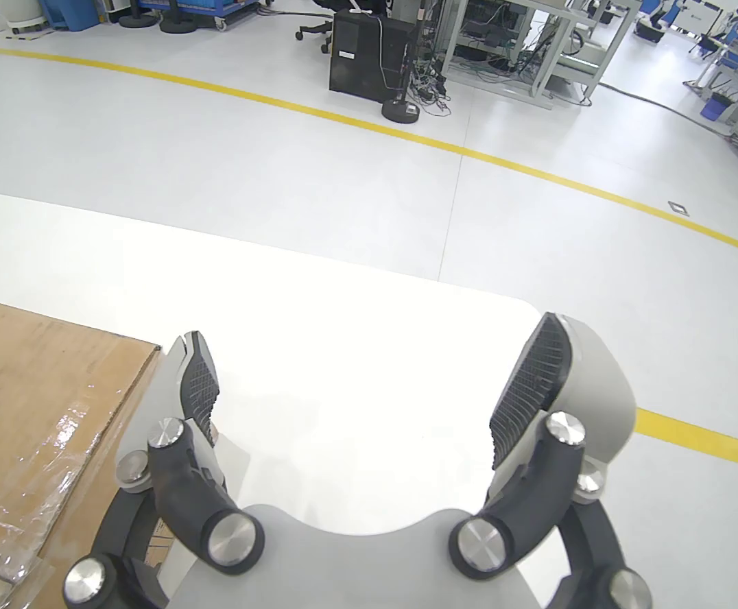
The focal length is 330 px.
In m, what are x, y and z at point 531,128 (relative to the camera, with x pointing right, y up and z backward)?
(1.178, 1.251, -2.408)

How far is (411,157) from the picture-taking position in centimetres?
190.6

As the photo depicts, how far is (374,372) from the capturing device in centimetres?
38.1

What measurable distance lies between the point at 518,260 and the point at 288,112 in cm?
159.3

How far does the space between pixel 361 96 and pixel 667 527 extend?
2.62 metres

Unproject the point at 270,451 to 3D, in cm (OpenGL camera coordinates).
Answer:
(-9.4, -14.4, -31.7)

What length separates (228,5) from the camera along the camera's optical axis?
2.63 meters

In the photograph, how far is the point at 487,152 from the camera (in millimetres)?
2084

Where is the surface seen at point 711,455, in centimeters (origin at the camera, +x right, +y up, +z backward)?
(111.8, -49.6, -106.0)

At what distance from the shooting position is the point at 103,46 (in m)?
2.25

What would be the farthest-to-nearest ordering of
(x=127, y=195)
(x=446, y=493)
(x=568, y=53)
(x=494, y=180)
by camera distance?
(x=568, y=53), (x=494, y=180), (x=127, y=195), (x=446, y=493)

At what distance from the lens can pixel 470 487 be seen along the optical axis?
0.32m

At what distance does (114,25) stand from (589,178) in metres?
3.88

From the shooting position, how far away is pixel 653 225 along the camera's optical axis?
184.8cm

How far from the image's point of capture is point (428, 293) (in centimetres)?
46.1

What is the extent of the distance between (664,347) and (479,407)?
1.40m

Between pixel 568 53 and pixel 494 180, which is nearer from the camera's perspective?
pixel 494 180

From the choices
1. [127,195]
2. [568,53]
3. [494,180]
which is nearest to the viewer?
[127,195]

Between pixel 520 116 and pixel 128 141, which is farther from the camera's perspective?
pixel 520 116

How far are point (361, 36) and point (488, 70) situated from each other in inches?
63.93

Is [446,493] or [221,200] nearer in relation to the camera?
[446,493]

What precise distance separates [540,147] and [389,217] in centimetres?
143.0

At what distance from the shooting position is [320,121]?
78.48 inches
